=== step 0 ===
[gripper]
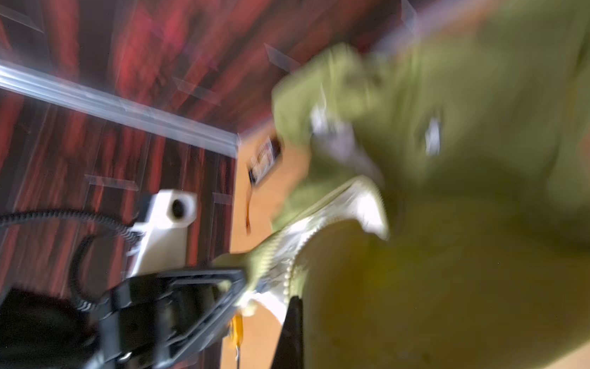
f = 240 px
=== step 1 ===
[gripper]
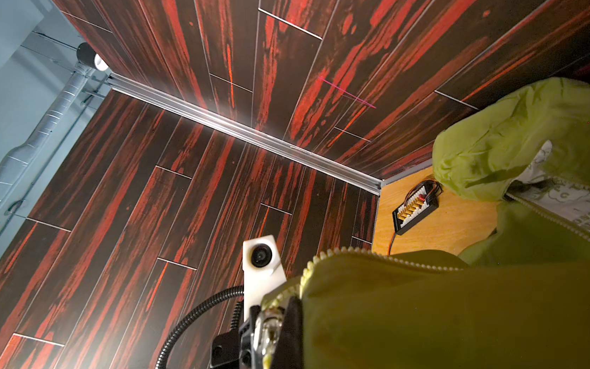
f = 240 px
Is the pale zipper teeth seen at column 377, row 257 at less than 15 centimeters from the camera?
Yes.
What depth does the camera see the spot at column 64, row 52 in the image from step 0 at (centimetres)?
It's about 48.7 centimeters away.
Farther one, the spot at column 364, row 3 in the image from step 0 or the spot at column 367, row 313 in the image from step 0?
It's the spot at column 364, row 3 in the image from step 0.
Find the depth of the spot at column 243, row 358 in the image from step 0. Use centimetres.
I'd say 63.5 centimeters.
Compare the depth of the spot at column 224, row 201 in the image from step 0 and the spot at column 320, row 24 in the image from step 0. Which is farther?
The spot at column 224, row 201 in the image from step 0 is more distant.
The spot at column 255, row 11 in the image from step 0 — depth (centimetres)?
38.1 centimeters, roughly.
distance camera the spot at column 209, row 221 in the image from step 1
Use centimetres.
The depth is 74.1 centimeters.
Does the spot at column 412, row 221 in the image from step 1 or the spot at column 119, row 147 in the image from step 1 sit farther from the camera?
The spot at column 119, row 147 in the image from step 1 is deeper.
